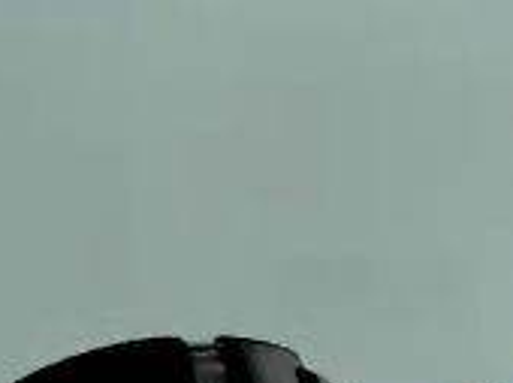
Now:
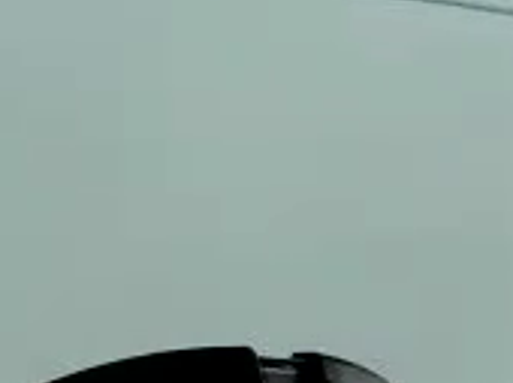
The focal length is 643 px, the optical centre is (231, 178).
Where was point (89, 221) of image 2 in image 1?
[54, 201]
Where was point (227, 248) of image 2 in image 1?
[186, 216]
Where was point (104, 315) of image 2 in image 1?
[76, 292]
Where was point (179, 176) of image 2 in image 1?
[136, 147]
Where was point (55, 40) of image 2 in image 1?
[7, 16]
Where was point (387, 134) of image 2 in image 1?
[336, 86]
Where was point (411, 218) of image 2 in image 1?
[361, 172]
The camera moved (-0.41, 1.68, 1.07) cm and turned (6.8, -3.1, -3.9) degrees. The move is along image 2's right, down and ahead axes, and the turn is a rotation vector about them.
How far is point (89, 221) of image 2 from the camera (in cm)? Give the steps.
Match in image 1: (54, 201)
Lens distortion: too large to triangulate
Estimated depth ≈ 21.9 cm
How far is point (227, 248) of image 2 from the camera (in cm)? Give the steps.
Match in image 1: (186, 216)
Lens distortion: small
Without the rotation = (186, 216) rotated by (-6.8, 3.1, 3.9) degrees = (215, 291)
Disparity in y = 291 − 248 = 43 px
Pixels from centre = 291 − 178 = 113 px
Depth = (focal length × move down − pixels from centre × move ahead) ÷ disparity = (643 × 1.68 − 113 × 1.07) ÷ 43 = (1080.24 − 120.91) ÷ 43 = 959.33 ÷ 43 = 22.3 cm
